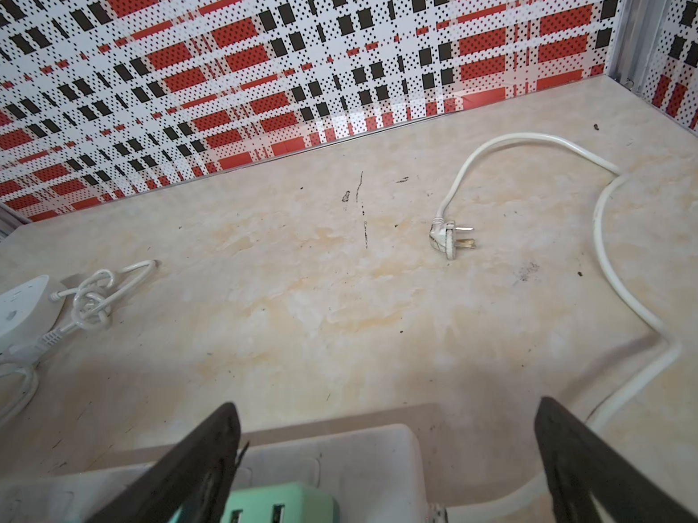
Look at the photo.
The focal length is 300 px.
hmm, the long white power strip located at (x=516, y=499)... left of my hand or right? Right
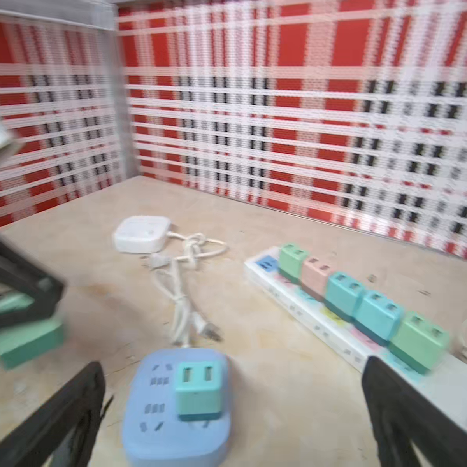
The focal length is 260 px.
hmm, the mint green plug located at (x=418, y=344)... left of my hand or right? Right
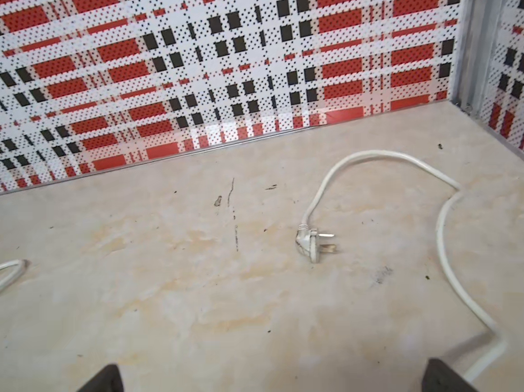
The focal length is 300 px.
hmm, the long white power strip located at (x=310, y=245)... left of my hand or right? Right
